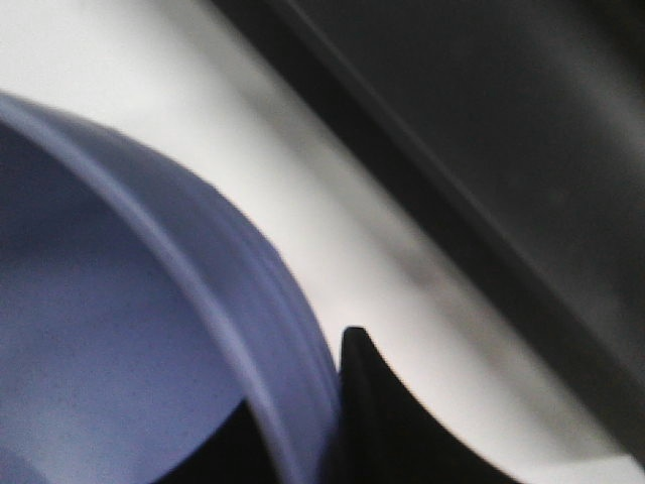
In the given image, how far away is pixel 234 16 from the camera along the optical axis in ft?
0.631

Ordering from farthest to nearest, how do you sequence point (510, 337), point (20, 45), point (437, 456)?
point (20, 45)
point (510, 337)
point (437, 456)

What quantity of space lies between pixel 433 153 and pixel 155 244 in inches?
5.65

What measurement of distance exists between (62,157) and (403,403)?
7.0 cm

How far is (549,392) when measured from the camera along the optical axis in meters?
0.278

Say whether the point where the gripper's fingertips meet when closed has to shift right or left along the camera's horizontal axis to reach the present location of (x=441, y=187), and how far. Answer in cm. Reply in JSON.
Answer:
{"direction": "right", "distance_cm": 4.4}

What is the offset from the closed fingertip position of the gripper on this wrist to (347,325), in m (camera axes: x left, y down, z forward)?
(-0.012, 0.026, 0.184)

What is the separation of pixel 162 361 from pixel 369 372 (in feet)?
0.256

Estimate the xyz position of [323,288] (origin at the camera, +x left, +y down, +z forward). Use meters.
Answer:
(0.002, 0.035, 0.297)

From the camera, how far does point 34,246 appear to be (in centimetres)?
14.6

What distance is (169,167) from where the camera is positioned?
100 millimetres

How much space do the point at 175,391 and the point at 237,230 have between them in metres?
0.071

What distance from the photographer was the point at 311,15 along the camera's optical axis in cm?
18.9

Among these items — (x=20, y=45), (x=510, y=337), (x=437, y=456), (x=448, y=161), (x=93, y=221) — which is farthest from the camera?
(x=20, y=45)

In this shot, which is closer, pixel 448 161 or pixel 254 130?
pixel 448 161

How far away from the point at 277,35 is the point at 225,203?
10.1 cm

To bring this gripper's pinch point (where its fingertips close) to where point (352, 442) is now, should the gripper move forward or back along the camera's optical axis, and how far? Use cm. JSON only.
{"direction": "back", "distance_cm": 2.9}

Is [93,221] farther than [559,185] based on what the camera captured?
No

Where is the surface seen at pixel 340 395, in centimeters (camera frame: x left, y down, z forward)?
(-0.3, 3.2, 9.7)

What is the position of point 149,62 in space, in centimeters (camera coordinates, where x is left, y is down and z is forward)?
(10.0, -9.5, 28.0)

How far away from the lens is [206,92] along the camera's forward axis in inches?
10.87

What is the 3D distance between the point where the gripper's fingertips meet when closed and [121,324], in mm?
68

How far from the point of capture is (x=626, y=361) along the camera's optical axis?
0.206m

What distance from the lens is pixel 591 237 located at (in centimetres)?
20.2

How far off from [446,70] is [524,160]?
4.7 cm

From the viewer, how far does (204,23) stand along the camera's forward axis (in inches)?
10.34

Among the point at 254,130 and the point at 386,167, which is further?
the point at 254,130
